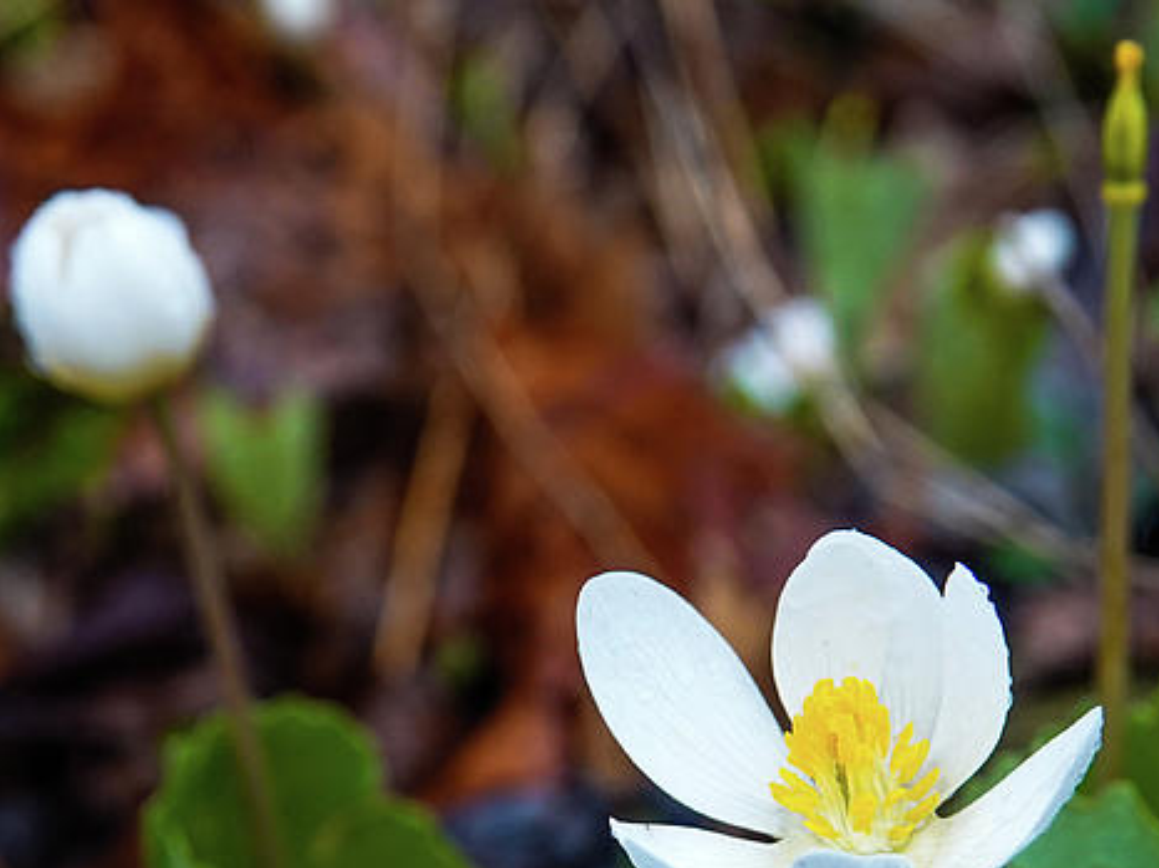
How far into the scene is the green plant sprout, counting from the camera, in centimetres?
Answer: 27.2
